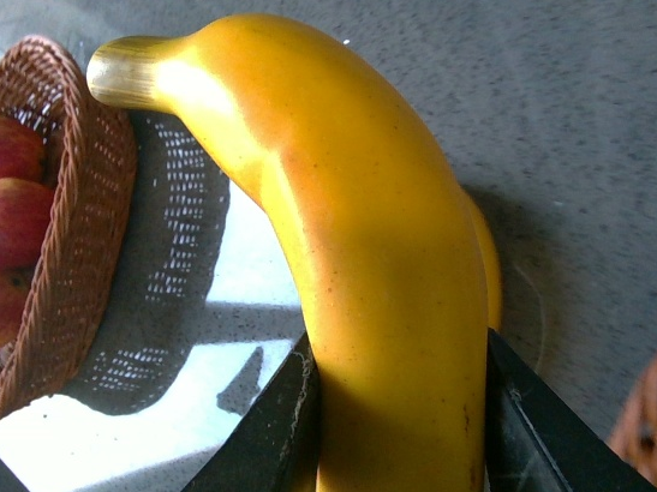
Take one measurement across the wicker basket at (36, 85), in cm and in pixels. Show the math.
Actual size ~ 27.6 cm
Opposite edges: (56, 43), (56, 391)
Size in pixels = 391 - 43 = 348 px
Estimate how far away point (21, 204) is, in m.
0.371
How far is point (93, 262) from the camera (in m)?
0.370
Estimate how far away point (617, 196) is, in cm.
22.6
